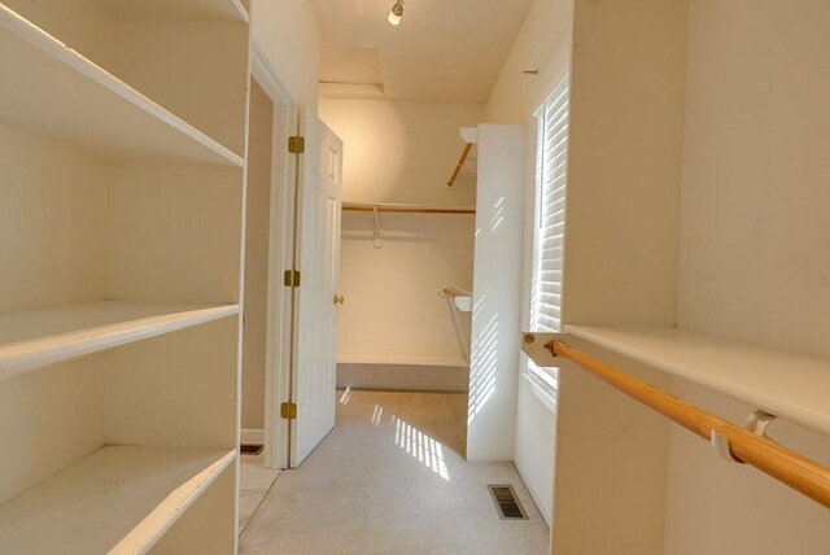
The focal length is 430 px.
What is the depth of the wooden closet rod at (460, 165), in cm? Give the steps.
Edges: (470, 143), (448, 187)
Real span: about 39.4 cm
Span in pixels = sqrt((470 - 448)^2 + (187 - 143)^2) = 49 px
Distance = focal length * real span / span in pixels = 430 * 39.4 / 49 = 345.8 cm
